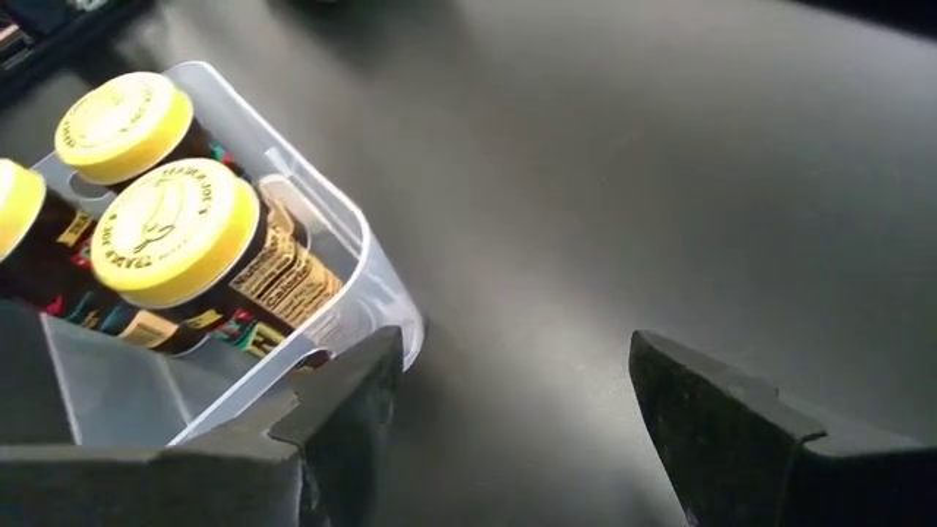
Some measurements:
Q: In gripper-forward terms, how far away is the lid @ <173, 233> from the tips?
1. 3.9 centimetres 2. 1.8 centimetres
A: 1
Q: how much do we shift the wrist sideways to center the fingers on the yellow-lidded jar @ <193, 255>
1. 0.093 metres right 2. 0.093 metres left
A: 2
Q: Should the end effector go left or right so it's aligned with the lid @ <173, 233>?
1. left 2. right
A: 1
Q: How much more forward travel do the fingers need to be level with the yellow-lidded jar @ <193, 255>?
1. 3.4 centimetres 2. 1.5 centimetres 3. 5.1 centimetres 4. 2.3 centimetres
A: 1
